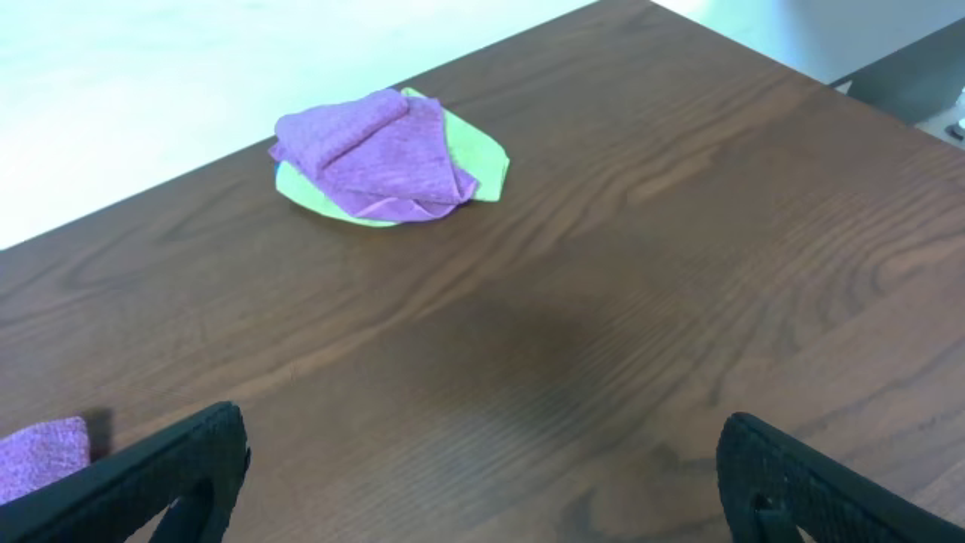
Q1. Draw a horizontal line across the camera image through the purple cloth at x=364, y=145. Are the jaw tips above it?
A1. nope

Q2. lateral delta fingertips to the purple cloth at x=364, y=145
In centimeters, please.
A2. left by 10.8cm

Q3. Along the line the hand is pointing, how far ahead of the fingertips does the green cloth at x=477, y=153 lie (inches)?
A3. approximately 16.4in

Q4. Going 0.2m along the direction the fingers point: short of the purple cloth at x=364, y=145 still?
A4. yep

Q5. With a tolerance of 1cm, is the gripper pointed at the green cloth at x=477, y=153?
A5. nope

